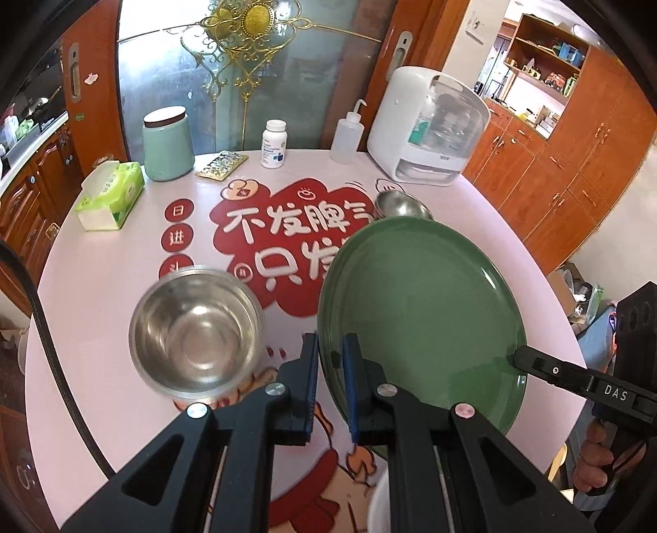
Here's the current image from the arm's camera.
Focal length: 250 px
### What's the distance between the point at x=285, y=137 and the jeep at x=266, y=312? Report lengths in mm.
not found

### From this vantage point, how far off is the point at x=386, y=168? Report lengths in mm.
559

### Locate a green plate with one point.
x=418, y=311

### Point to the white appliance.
x=431, y=127

